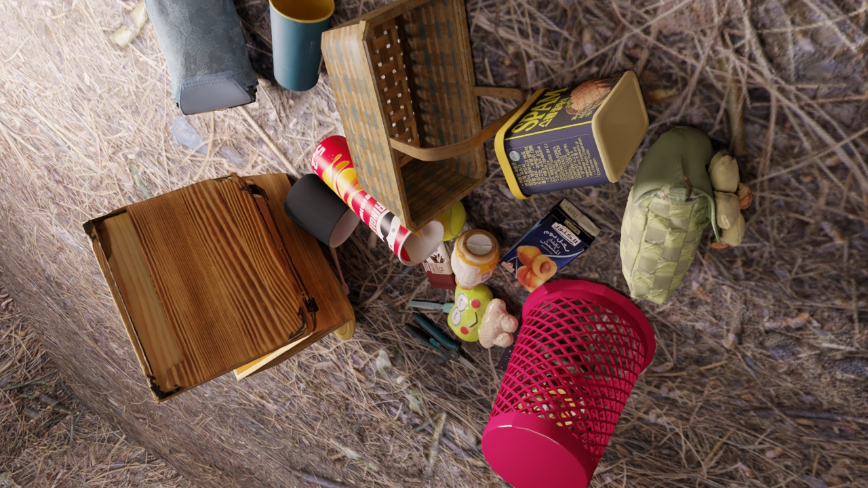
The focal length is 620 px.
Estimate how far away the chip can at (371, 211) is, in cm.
83.3
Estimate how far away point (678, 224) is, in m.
0.577
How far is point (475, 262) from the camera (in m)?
0.834
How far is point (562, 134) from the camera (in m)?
0.582
